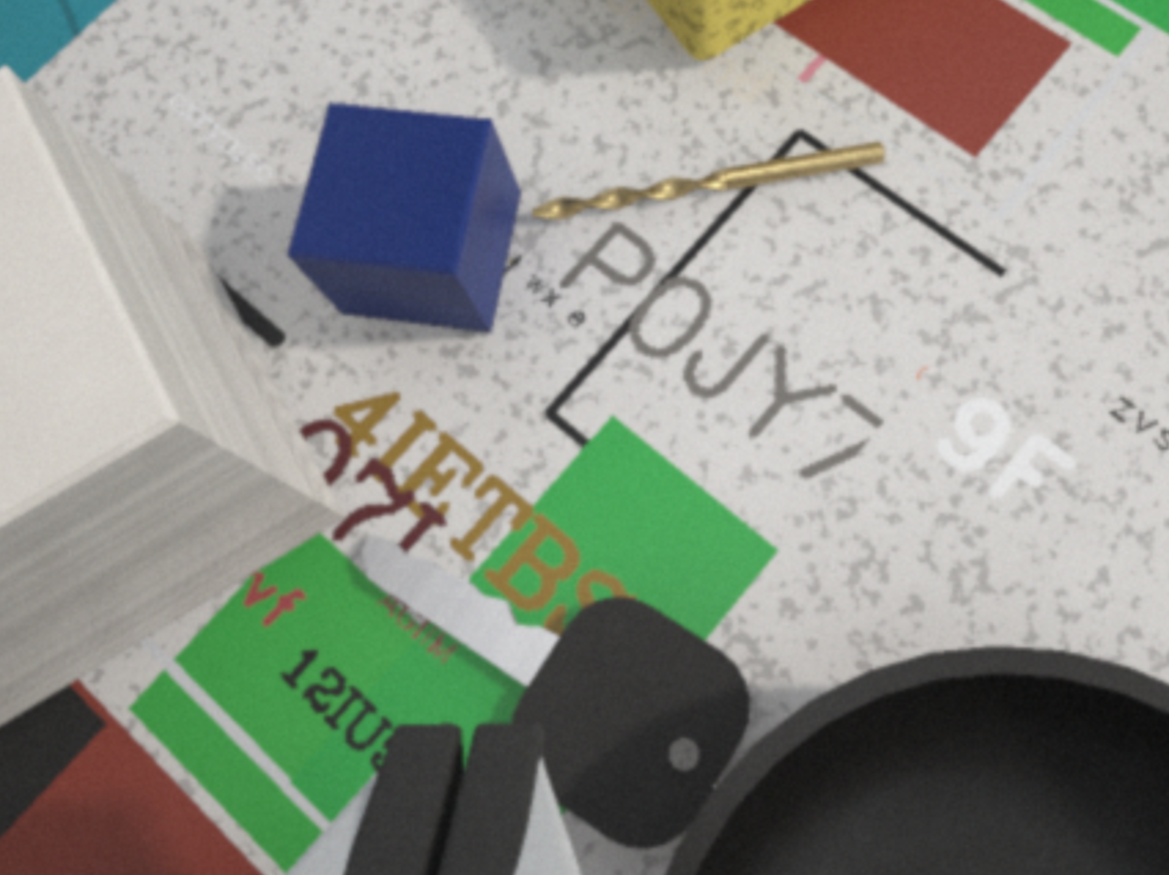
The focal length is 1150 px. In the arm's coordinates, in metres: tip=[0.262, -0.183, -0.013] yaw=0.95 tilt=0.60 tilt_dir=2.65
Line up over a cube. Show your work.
Cube: at (407, 215)
Going straight down, the gripper lands at: (559, 799)
Offset right in the picture ≈ -0.019 m
Offset up in the picture ≈ 0.073 m
Picture right, in the arm's axes = (cos(yaw), sin(yaw)) = (cos(0.95), sin(0.95)) = (0.582, 0.813)
Picture up, in the arm's axes = (-sin(yaw), cos(yaw)) = (-0.813, 0.582)
Move = offset right × picture right + offset up × picture up = -0.019 × (0.582, 0.813) + 0.073 × (-0.813, 0.582) = (-0.070, 0.027) m
Goal = tip + move = (0.262, -0.183) + (-0.070, 0.027) = (0.192, -0.156) m
Distance to move = √((-0.070)² + 0.027²) = 0.075 m
Lined up before moving (within 0.02 m)? 0.075 ≥ 0.02, so no
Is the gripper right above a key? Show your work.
Key: at (596, 695)
Going straight down, the gripper lands at: (559, 799)
Offset right in the picture ≈ 0.005 m
Offset up in the picture ≈ 0.012 m
Picture right, in the arm's axes = (cos(yaw), sin(yaw)) = (cos(0.95), sin(0.95)) = (0.582, 0.813)
Picture up, in the arm's axes = (-sin(yaw), cos(yaw)) = (-0.813, 0.582)
Move = offset right × picture right + offset up × picture up = 0.005 × (0.582, 0.813) + 0.012 × (-0.813, 0.582) = (-0.007, 0.011) m
Goal = tip + move = (0.262, -0.183) + (-0.007, 0.011) = (0.255, -0.172) m
Distance to move = √((-0.007)² + 0.011²) = 0.013 m
Lined up (within 0.02 m)? 0.013 < 0.02, so yes
